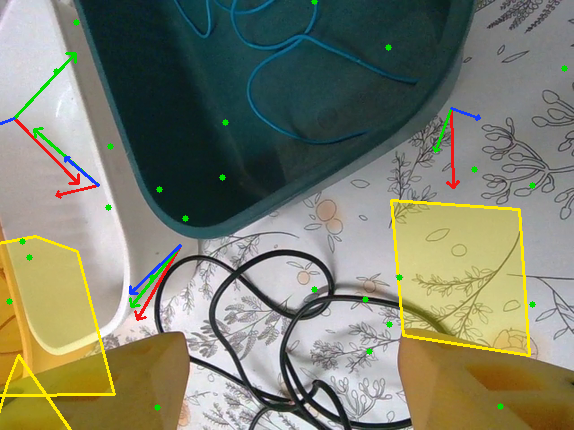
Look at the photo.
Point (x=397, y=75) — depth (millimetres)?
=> The distance from the camera to point (x=397, y=75) is 161 mm.
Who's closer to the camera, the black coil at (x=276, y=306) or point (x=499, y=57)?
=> The black coil at (x=276, y=306) and point (x=499, y=57) differ in depth, and the closer of them is point (x=499, y=57).
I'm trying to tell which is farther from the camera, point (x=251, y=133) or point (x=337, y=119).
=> Measured from the camera, the farther of point (x=251, y=133) and point (x=337, y=119) is point (x=251, y=133).
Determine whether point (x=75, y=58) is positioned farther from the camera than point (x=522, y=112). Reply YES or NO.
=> YES
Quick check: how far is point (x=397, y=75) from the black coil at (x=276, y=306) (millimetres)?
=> The distance separating point (x=397, y=75) and the black coil at (x=276, y=306) is roughly 145 mm.
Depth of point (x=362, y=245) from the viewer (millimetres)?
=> The image puts point (x=362, y=245) at a depth of 182 mm.
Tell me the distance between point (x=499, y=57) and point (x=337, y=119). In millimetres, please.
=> The distance separating point (x=499, y=57) and point (x=337, y=119) is roughly 74 mm.
